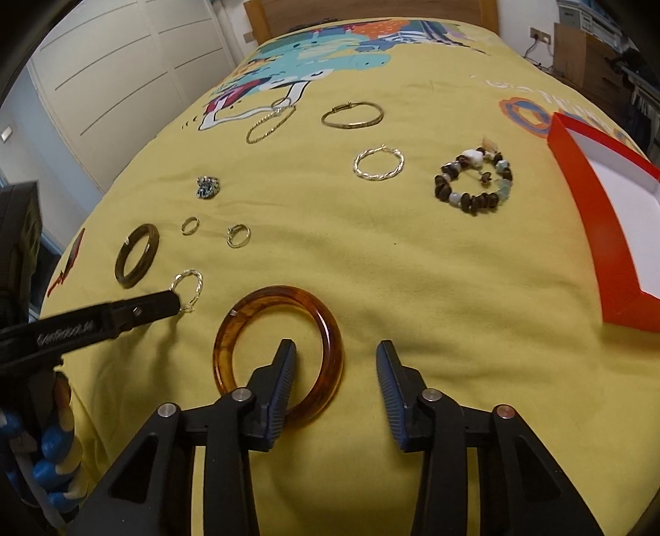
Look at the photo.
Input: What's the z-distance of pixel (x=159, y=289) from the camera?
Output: 17.9 cm
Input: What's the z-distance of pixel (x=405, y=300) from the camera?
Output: 12.3 cm
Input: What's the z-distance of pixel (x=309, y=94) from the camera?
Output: 30.8 cm
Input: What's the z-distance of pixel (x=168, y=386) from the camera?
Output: 13.3 cm
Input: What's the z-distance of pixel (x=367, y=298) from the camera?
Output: 12.8 cm
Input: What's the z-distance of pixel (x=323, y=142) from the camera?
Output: 21.6 cm
